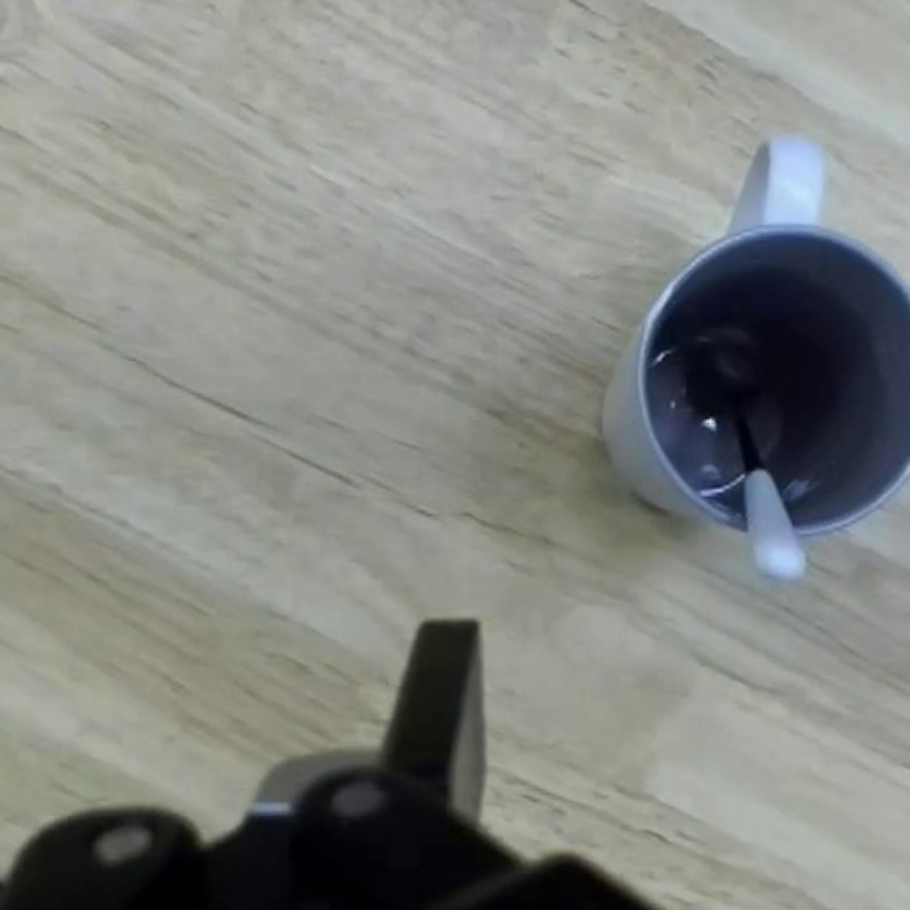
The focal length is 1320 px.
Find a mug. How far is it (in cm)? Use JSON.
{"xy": [779, 362], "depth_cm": 45.6}
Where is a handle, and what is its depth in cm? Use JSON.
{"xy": [779, 199], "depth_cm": 37.4}
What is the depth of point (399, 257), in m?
0.47
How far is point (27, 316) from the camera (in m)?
0.45
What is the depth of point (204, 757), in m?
0.46
